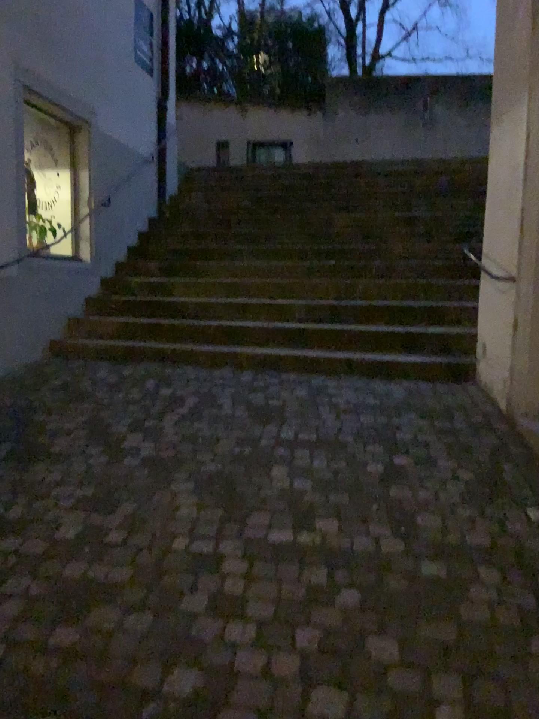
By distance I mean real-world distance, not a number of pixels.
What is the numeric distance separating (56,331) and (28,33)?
2246 mm

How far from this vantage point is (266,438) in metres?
3.20

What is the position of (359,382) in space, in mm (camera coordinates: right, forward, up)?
(645, 4199, -215)

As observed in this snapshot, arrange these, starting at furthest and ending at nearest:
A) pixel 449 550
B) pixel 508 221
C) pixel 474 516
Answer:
1. pixel 508 221
2. pixel 474 516
3. pixel 449 550

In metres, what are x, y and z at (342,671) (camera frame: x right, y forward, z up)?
(0.20, 1.62, -0.87)

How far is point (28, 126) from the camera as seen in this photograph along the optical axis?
4.38 metres

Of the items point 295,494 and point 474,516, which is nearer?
point 474,516

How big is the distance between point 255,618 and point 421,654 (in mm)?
497

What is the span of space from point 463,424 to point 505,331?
695 millimetres

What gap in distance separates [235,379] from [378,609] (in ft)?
8.33

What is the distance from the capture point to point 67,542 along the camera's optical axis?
7.38 ft

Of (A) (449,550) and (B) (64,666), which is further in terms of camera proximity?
(A) (449,550)

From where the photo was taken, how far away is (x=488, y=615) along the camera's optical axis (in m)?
1.85

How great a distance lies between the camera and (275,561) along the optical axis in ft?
6.94

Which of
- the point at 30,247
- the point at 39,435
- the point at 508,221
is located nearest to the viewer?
the point at 39,435

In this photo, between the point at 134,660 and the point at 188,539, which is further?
the point at 188,539

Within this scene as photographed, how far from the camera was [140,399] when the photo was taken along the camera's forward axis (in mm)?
3885

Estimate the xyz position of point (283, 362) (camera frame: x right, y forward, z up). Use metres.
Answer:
(0.12, 4.55, -0.08)

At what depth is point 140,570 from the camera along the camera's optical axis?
2.08 m

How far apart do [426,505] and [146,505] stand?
118 centimetres

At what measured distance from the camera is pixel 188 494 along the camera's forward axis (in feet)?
8.53

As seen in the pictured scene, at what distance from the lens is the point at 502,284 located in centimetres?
371

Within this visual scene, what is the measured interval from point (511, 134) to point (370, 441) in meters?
2.01
